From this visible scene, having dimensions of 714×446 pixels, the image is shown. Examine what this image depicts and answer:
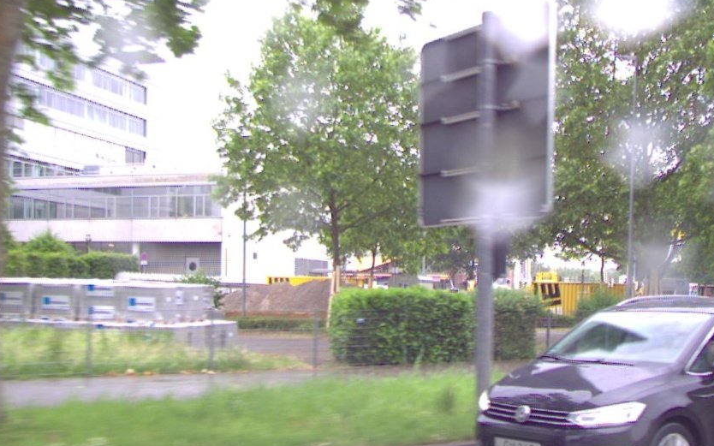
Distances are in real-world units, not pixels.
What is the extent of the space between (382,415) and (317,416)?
2.94 feet

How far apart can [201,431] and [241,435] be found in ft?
1.66

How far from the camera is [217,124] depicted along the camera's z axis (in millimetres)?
32376

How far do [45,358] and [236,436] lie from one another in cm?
947

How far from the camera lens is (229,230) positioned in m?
68.2

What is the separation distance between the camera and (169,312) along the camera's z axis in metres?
21.4

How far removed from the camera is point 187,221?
68.7 m

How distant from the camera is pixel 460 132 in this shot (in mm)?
12254

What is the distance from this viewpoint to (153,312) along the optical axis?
21.2 meters

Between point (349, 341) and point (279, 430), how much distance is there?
11.1 metres

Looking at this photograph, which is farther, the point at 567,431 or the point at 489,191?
the point at 489,191

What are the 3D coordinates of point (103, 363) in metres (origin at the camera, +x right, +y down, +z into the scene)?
(-4.87, 2.60, 16.20)

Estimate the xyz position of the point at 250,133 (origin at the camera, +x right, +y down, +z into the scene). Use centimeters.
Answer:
(-398, -318, 3219)

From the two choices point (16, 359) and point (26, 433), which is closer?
point (26, 433)

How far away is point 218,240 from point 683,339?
62358 millimetres

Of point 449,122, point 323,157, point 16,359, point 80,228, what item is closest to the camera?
point 449,122

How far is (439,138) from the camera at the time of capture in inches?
497

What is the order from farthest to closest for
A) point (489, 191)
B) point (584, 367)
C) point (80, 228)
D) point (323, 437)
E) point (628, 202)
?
1. point (80, 228)
2. point (628, 202)
3. point (489, 191)
4. point (323, 437)
5. point (584, 367)

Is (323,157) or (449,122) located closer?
(449,122)

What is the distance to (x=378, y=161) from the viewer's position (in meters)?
32.1

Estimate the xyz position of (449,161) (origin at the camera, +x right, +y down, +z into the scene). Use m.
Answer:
(1.35, -0.85, 12.41)

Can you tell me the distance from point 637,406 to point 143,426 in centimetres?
467

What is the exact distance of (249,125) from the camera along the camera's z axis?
32.6 m
